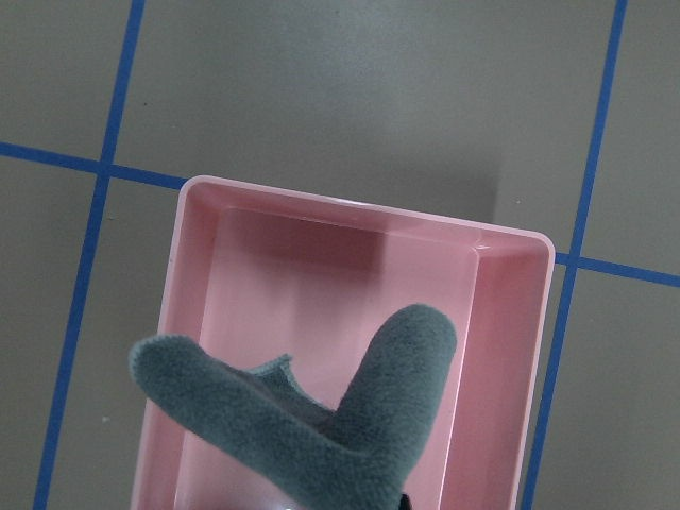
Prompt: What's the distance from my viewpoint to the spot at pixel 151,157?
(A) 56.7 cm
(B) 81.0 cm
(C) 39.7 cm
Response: C

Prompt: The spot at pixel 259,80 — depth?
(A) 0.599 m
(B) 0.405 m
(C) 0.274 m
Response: B

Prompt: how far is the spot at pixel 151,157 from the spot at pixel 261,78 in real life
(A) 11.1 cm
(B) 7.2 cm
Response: A

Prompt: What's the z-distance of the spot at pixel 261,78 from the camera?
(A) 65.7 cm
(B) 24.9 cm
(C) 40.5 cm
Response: C

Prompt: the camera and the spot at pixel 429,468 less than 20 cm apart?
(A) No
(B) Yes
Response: A

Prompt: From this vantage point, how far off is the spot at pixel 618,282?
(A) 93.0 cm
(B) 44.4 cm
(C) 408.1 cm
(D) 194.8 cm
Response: B

